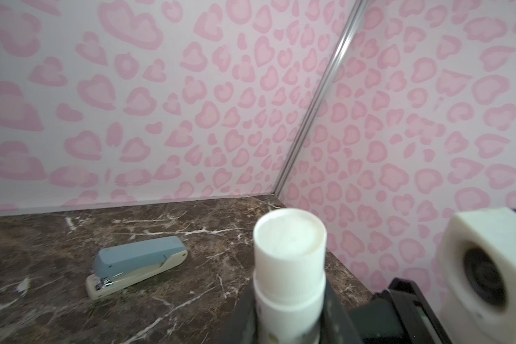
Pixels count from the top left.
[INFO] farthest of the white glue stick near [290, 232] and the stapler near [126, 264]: The stapler.
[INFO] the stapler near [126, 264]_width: 71 millimetres.
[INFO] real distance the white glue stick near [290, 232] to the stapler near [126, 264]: 403 millimetres.
